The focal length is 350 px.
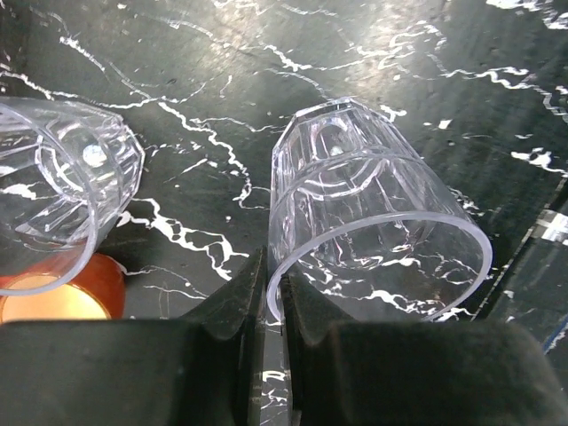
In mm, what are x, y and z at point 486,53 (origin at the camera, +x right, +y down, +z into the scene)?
(123, -95, 202)

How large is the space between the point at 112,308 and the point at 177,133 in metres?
0.112

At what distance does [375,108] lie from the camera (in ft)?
0.694

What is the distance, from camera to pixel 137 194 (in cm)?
22.8

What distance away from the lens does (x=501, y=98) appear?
211 mm

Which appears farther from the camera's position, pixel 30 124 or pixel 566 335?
pixel 566 335

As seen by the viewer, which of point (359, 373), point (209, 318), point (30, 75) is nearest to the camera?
point (359, 373)

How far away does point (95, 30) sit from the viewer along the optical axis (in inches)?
7.52

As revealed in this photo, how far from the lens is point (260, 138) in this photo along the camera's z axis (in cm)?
21.6

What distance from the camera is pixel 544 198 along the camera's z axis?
0.238 m

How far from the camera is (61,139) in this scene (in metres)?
0.132

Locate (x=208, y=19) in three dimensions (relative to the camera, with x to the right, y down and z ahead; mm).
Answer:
(-38, -108, 191)

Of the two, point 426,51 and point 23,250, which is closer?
point 23,250

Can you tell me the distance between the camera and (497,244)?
250 millimetres

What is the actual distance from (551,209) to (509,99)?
0.090 meters

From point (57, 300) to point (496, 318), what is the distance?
0.315 metres

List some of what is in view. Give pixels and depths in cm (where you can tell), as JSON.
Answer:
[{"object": "small orange-red cup", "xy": [62, 300], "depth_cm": 19.2}, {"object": "clear glass", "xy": [373, 222]}]

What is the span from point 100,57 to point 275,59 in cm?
10.0
